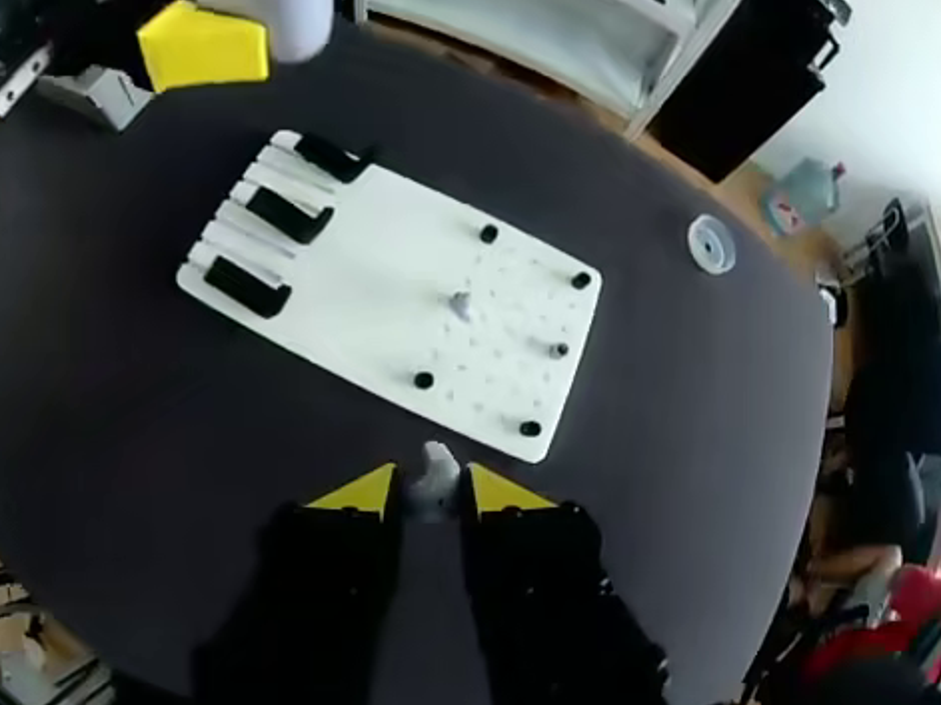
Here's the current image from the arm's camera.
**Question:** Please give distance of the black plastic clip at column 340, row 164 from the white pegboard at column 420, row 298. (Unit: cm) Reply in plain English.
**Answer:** About 11.9 cm apart.

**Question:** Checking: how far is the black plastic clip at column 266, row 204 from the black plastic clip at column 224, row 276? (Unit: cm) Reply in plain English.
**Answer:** The distance is about 6.0 cm.

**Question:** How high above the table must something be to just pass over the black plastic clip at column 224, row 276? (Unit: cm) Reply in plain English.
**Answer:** Its top is 4.3 cm up.

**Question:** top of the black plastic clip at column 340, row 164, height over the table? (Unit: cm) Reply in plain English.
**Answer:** It reaches 2.9 cm.

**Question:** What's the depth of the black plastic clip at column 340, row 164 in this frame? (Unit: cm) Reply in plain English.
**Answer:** Its depth is about 29.7 cm.

